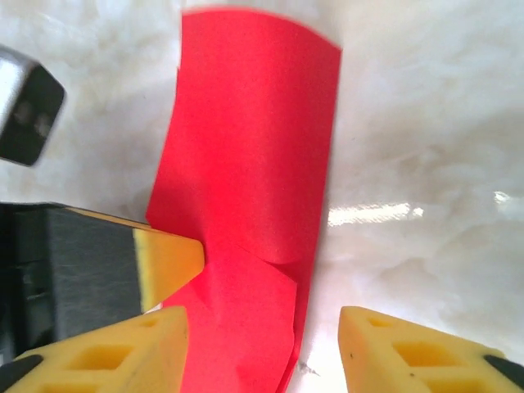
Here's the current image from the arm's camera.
Q: Give the sideways, vertical and forward/back distances from the fingertips to the red paper at pixel column 246, row 164.
A) left: 8 millimeters; down: 22 millimeters; forward: 75 millimeters B) left: 8 millimeters; up: 22 millimeters; forward: 75 millimeters
A: B) left: 8 millimeters; up: 22 millimeters; forward: 75 millimeters
